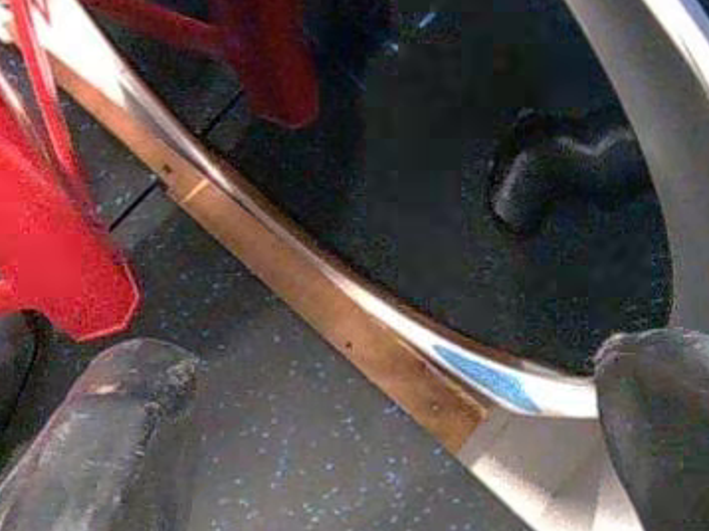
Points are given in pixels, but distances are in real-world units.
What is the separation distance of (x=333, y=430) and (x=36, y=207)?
1.085ft

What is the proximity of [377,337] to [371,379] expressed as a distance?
72 millimetres

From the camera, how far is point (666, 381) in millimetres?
88

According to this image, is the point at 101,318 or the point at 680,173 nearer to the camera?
the point at 680,173

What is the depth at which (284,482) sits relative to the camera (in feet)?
2.180

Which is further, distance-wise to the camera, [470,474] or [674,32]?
[470,474]

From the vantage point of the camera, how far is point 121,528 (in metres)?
0.060

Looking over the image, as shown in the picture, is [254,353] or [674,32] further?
[254,353]

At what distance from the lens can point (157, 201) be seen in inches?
28.17

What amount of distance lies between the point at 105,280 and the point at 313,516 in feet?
0.853

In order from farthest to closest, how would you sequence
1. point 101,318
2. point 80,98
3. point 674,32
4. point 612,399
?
point 80,98
point 101,318
point 674,32
point 612,399

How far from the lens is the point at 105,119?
2.397ft

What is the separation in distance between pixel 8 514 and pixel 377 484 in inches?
25.00

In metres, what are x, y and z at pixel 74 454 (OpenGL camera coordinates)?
(-0.024, -0.016, -0.065)

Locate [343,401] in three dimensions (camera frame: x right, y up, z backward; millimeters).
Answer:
(-10, -117, -684)

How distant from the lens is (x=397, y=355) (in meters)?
0.756

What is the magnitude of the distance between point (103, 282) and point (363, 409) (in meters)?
0.242

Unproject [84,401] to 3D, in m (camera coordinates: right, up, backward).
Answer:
(-0.025, -0.013, -0.072)

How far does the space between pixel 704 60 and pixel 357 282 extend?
465mm

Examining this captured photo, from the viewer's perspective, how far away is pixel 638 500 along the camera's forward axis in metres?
0.095

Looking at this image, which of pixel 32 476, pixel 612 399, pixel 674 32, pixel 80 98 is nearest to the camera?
pixel 32 476

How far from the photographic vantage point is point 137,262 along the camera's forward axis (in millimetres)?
697

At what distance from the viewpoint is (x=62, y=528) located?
0.058m
